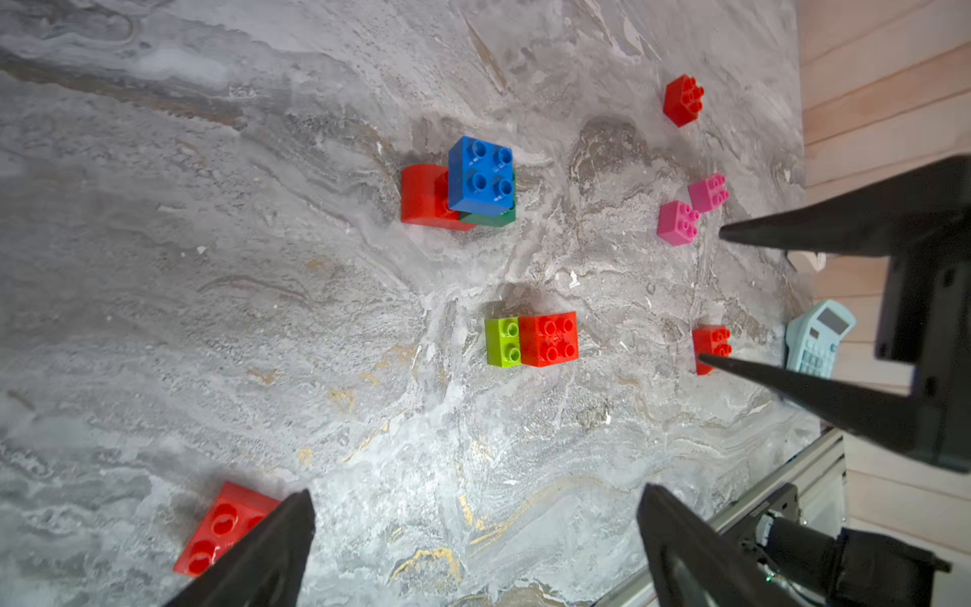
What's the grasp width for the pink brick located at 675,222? 3.6 centimeters
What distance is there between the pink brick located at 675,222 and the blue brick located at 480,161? 24.1 centimeters
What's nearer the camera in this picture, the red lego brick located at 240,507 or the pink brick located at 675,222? The red lego brick
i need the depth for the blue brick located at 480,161 17.9 centimeters
